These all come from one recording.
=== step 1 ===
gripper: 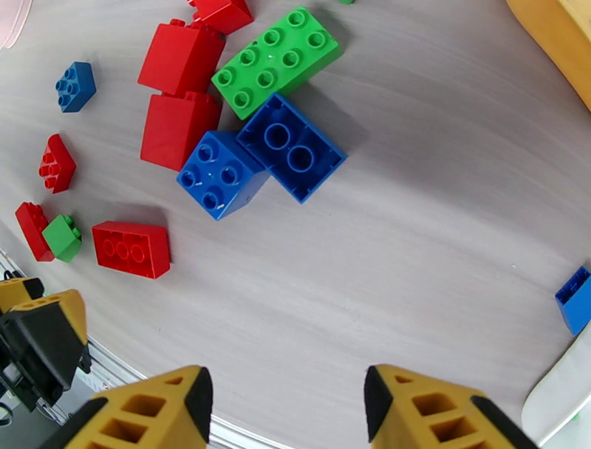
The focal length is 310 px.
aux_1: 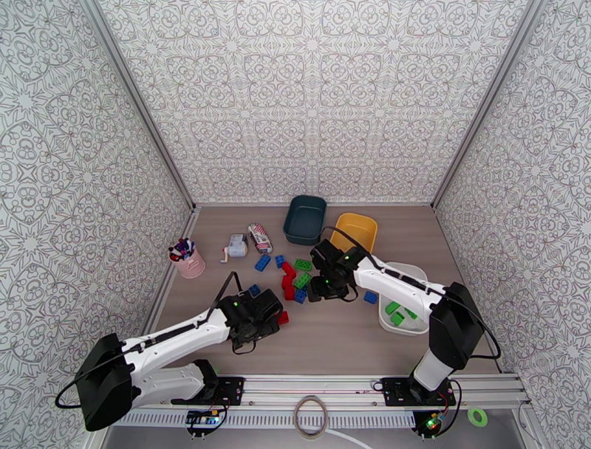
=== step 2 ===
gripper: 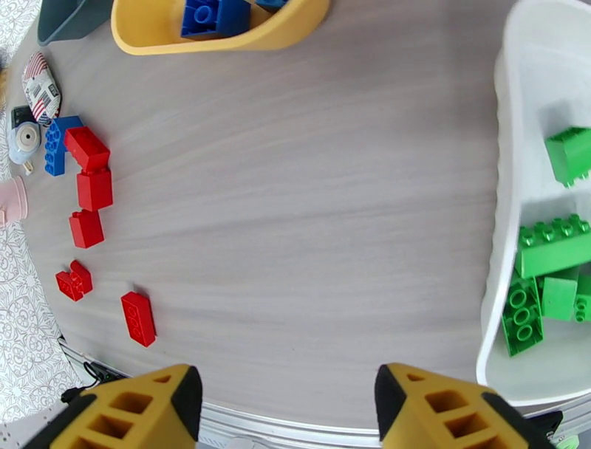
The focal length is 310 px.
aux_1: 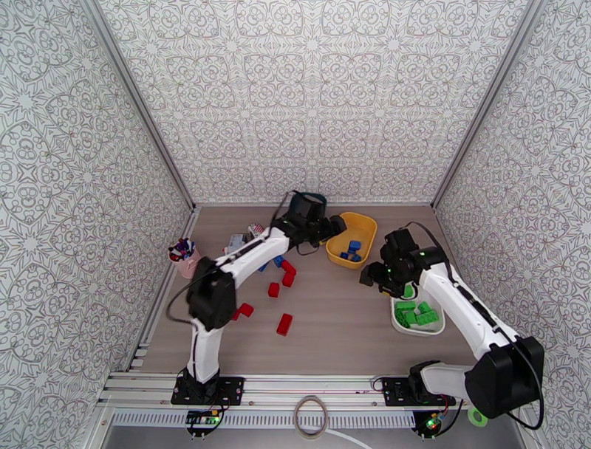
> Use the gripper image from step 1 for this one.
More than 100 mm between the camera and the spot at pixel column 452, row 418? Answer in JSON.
{"estimate": false}
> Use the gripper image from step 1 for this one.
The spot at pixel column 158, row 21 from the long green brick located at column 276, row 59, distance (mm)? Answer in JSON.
{"estimate_mm": 110}
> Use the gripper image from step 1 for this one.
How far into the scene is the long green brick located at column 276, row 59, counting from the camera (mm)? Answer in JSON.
{"estimate_mm": 136}
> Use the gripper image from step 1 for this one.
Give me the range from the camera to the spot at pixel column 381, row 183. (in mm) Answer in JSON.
{"estimate_mm": 160}
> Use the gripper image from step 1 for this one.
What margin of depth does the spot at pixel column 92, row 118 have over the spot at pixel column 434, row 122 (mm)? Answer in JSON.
{"estimate_mm": 55}
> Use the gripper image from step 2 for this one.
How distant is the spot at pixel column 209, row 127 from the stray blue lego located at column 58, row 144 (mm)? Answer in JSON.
{"estimate_mm": 248}
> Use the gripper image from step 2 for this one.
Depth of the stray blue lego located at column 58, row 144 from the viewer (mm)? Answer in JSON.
{"estimate_mm": 297}
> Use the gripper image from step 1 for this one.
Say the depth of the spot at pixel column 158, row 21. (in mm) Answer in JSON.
{"estimate_mm": 163}
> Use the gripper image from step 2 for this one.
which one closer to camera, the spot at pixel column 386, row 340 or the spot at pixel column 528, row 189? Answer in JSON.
{"estimate": "spot at pixel column 528, row 189"}
